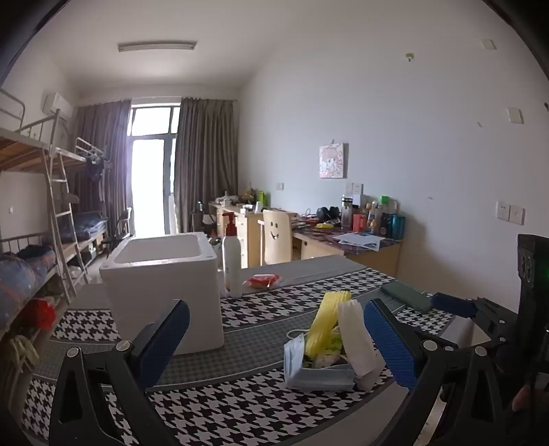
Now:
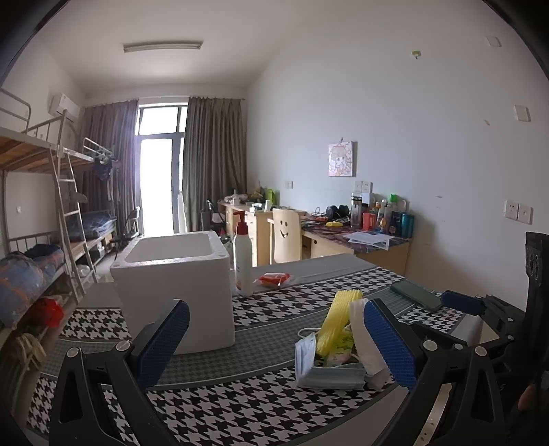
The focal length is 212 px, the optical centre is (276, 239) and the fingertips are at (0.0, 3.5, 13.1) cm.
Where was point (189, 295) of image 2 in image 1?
[181, 296]
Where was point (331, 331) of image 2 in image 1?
[319, 333]
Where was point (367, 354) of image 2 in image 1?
[357, 355]
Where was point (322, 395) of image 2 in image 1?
[311, 396]
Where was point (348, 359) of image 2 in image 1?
[337, 360]
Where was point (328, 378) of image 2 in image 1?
[317, 379]
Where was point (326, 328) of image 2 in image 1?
[314, 330]
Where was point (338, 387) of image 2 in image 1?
[328, 388]
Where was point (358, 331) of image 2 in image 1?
[347, 333]
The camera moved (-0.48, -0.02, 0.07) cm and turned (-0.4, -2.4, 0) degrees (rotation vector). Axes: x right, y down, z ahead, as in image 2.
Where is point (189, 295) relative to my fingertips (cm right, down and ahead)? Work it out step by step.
In image 1: (181, 296)
Lens distortion: too large to triangulate
Depth by eye ≈ 26.6 cm
Right of the camera ≈ -11.8 cm
Down from the camera ≈ 7.7 cm
From the fingertips = (right, down, depth) - fingertips = (-11.8, 7.7, 26.6) - (0.0, 3.5, 13.1) = (-11.8, 4.2, 13.5) cm
Would closing now pinch that exact spot? no
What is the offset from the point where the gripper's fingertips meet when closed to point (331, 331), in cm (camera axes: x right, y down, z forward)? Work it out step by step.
In image 1: (319, 333)
Lens distortion: small
Corrected for the turn = (319, 333) rotated by (0.4, 2.4, 0) degrees = (328, 332)
Parallax in x = 328 - 331 = -3 px, too small to triangulate
Depth by eye ≈ 27.1 cm
Right of the camera ≈ 7.8 cm
Down from the camera ≈ 13.0 cm
From the fingertips = (right, down, depth) - fingertips = (7.8, 13.0, 27.1) - (0.0, 3.5, 13.1) = (7.8, 9.5, 14.0) cm
Would closing now pinch that exact spot? no
